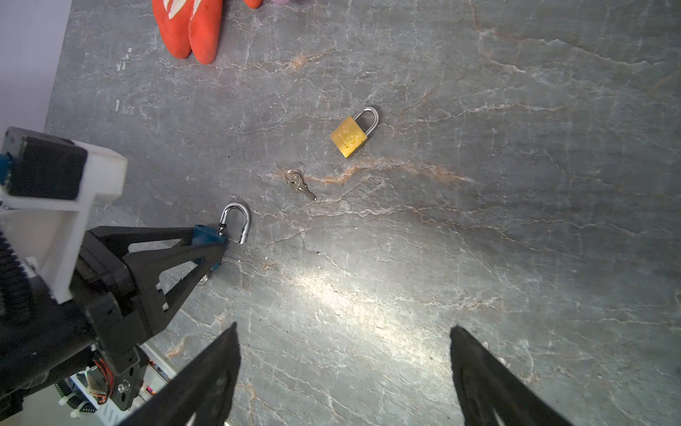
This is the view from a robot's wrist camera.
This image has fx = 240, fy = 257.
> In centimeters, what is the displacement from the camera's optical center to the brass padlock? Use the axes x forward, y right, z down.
(20.0, 0.4, -5.4)
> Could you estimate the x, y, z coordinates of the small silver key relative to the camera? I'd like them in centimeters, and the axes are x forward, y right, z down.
(22.6, -4.7, -2.5)
